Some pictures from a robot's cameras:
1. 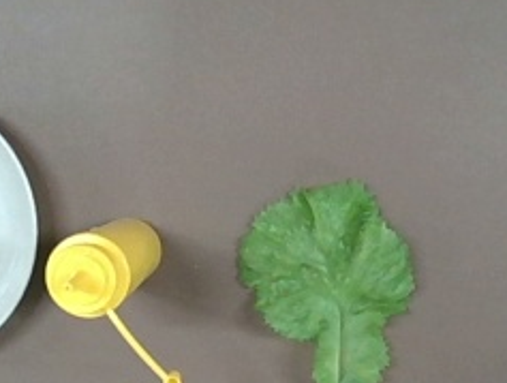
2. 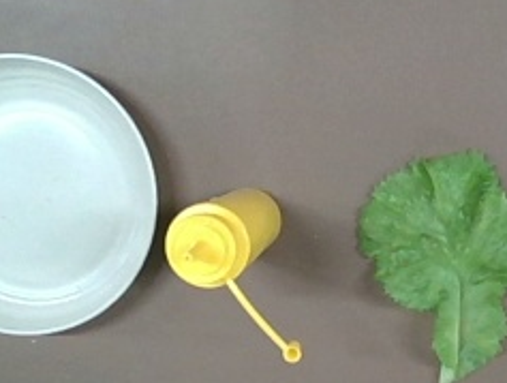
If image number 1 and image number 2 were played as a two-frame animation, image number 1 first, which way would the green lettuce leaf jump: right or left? right
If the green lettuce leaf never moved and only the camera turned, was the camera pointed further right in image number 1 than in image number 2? yes
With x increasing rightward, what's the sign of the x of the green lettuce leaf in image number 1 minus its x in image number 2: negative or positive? negative
